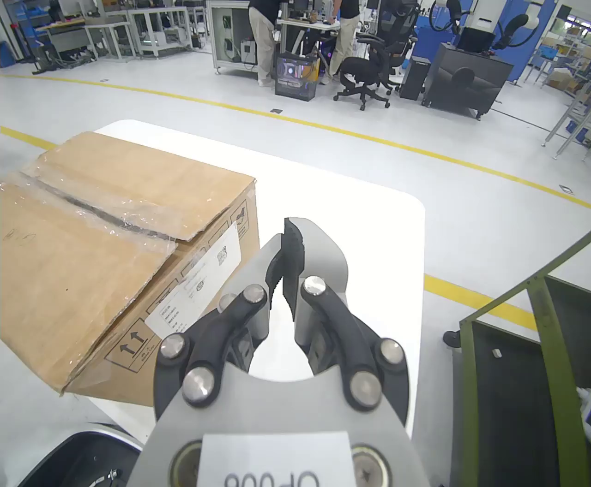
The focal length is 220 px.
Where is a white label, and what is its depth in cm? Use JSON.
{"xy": [199, 281], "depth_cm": 22.5}
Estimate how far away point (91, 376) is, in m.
0.144
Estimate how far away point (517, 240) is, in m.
1.327
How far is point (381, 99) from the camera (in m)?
2.663
